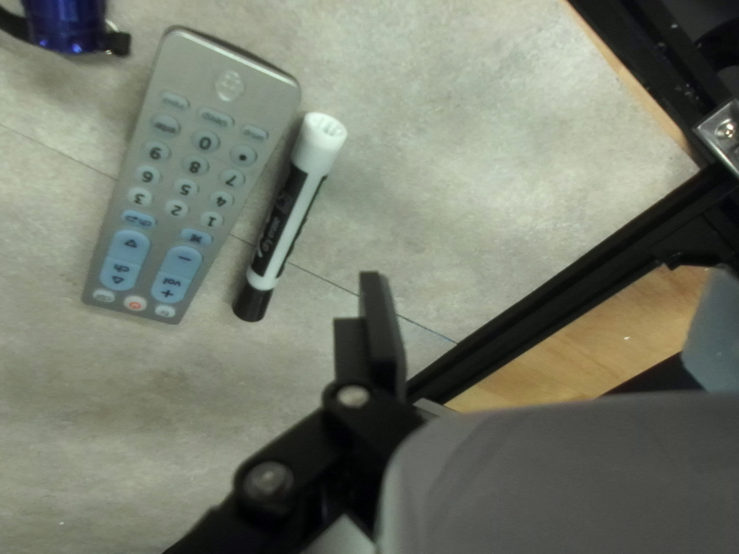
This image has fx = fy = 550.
Does the long grey remote seen at (220, 100) have a width smaller than 22 millimetres? Write 1 for yes and 0 for no. 0
If the camera stays put, does the long grey remote seen at (220, 100) need to go right or left to end up horizontally centred? right
